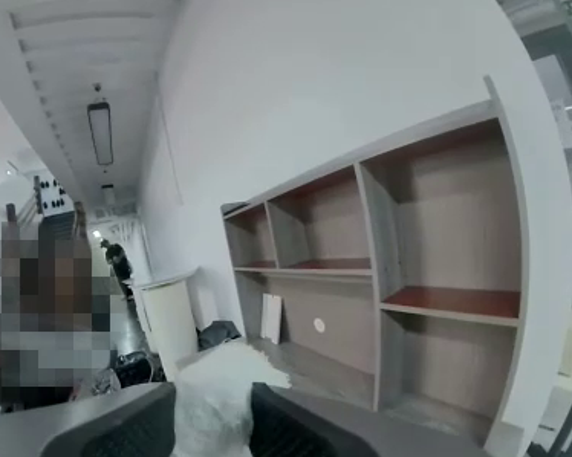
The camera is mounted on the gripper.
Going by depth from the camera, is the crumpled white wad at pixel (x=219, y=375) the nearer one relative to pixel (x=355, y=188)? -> Yep
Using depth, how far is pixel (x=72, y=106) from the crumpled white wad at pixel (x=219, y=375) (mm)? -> 2975mm
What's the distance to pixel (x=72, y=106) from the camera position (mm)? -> 1643mm
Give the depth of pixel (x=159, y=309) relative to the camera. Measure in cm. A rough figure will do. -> 122cm
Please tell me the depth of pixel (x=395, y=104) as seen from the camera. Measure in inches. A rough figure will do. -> 20in
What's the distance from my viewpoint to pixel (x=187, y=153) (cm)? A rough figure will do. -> 158cm
